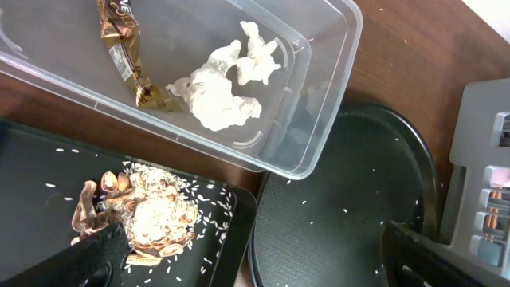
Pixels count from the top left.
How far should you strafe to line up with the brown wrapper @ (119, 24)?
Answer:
12.3 centimeters left
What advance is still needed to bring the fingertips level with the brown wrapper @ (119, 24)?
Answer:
18.7 centimeters
